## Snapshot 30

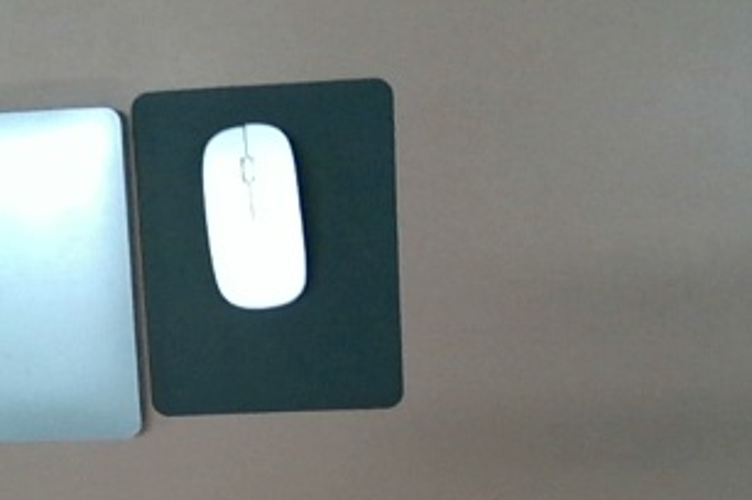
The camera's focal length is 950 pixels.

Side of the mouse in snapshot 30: left.
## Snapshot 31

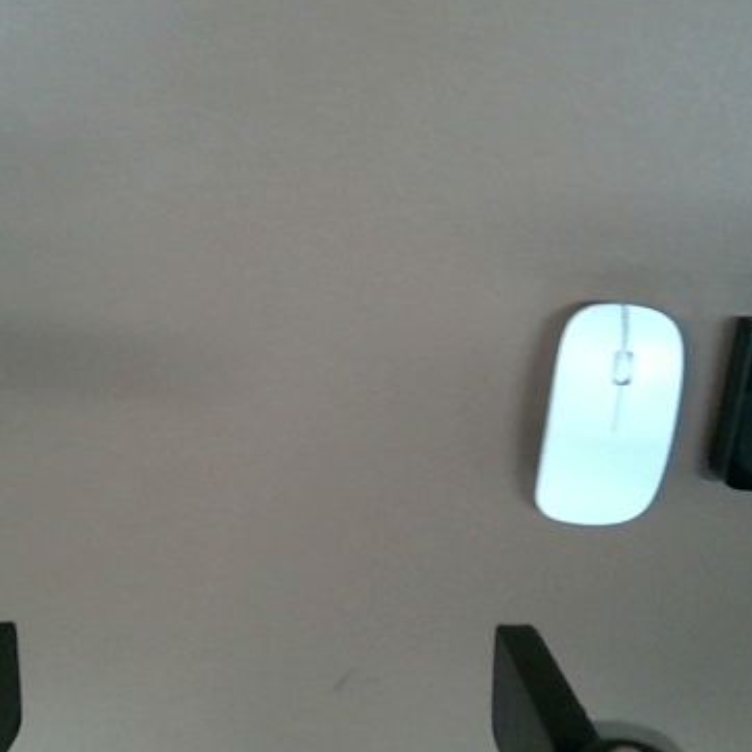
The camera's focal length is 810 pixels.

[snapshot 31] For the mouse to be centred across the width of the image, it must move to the left.
